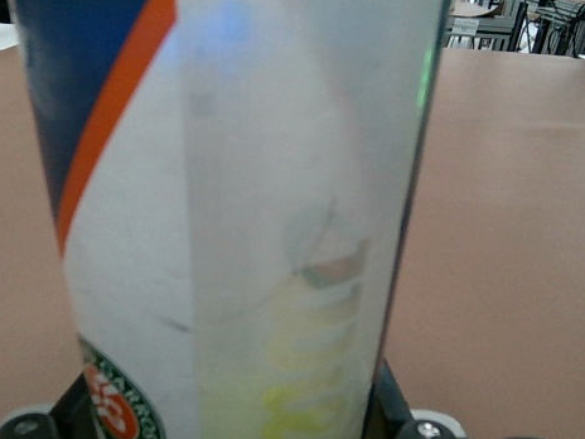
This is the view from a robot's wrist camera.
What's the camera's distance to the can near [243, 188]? That's 7.0 cm.
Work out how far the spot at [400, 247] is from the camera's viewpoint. About 10.5 cm from the camera.
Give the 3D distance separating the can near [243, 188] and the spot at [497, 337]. I get 26.3 cm.
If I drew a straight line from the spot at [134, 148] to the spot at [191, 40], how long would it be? Roughly 1.7 cm.
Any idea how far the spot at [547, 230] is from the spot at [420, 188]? Roughly 10.9 cm.
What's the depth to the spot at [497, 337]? It's about 28.9 cm away.
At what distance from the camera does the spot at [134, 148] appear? Roughly 6.8 cm from the viewpoint.
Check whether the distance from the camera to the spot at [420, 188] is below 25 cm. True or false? false
